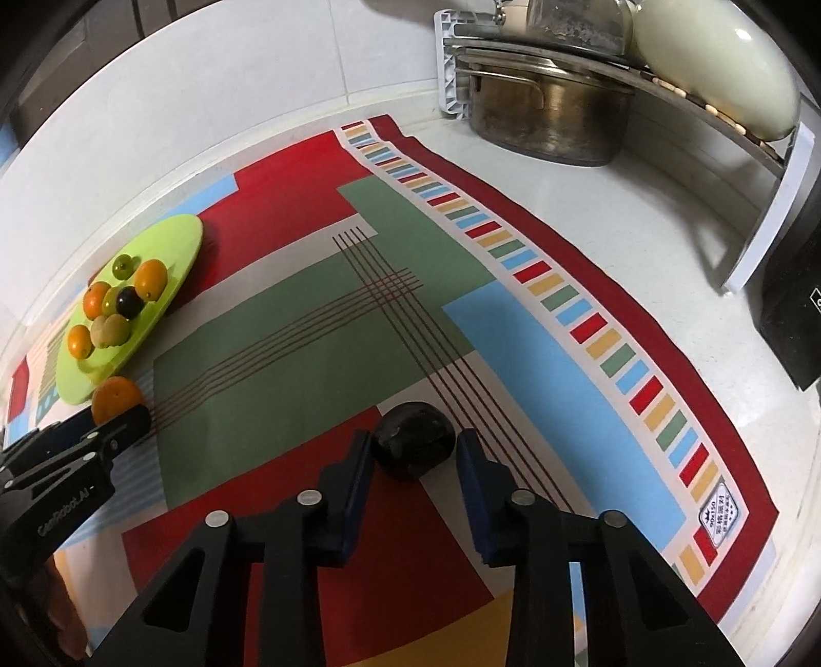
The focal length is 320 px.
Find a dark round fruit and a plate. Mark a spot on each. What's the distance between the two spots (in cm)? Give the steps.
Dark round fruit: pixel (414, 436), depth ≈ 10.7 cm
Plate: pixel (172, 241), depth ≈ 22.4 cm
Gap across the image ≈ 27.0 cm
Depth gap = 22.4 − 10.7 = 11.7 cm
Total distance = √(gap across the image² + depth gap²) = √(27.0² + 11.7²) = 29.4 cm
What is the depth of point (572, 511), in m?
0.107
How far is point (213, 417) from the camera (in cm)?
14.1
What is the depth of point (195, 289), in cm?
19.6
